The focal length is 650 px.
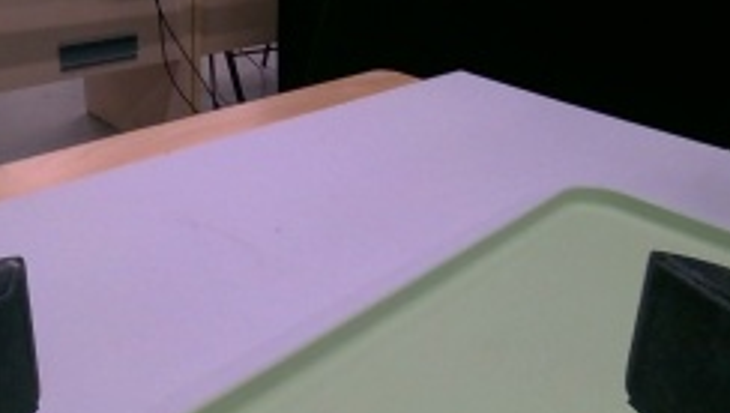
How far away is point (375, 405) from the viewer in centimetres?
27.2

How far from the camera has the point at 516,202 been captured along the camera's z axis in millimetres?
474

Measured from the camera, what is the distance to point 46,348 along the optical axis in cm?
27.3

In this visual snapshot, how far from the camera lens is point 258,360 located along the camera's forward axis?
0.289 meters

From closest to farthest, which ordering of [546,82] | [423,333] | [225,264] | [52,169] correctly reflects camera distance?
[423,333] → [225,264] → [52,169] → [546,82]

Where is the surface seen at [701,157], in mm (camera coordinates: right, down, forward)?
(276, -40, 592)

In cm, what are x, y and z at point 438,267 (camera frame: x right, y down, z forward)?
(3.8, 3.3, 35.9)

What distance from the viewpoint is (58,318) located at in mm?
292

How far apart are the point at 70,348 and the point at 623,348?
10.41 inches

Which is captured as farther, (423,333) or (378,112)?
(378,112)

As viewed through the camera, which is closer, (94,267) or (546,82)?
(94,267)

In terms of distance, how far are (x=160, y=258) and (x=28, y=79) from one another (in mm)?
1228

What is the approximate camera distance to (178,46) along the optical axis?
1613 millimetres

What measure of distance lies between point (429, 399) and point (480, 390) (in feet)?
0.083

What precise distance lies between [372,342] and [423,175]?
8.18 inches

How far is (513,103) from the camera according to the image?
2.199 ft

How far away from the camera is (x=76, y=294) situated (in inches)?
12.22

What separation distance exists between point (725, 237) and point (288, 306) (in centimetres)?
28.6

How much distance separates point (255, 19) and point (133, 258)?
59.19 inches

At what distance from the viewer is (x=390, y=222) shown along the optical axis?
0.422 meters

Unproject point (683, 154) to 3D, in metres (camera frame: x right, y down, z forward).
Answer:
(0.263, -0.043, 0.593)

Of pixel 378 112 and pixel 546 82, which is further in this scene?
pixel 546 82

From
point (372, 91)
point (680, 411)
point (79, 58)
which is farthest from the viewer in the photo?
point (79, 58)
